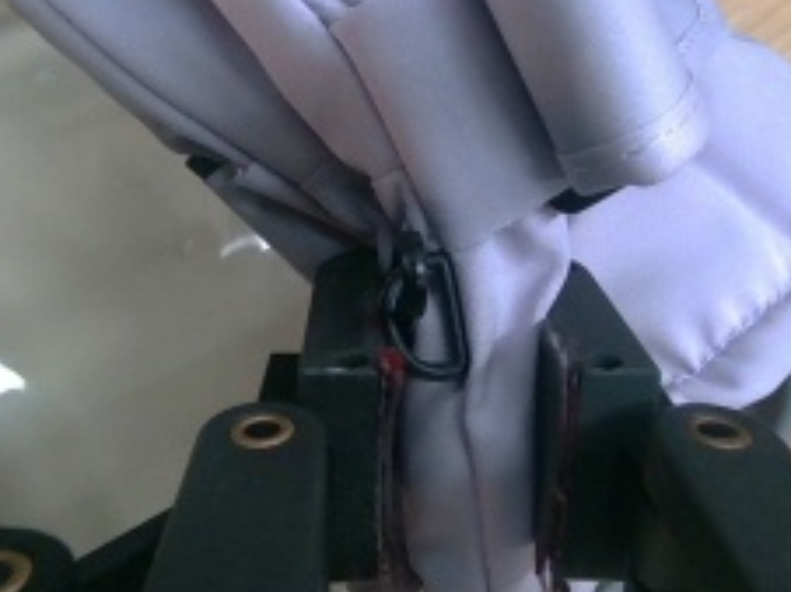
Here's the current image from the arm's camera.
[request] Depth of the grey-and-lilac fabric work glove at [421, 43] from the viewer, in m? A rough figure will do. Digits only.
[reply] 0.08
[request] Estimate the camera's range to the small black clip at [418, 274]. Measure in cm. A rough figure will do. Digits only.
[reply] 9
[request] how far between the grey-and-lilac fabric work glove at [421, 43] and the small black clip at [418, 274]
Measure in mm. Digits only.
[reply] 25
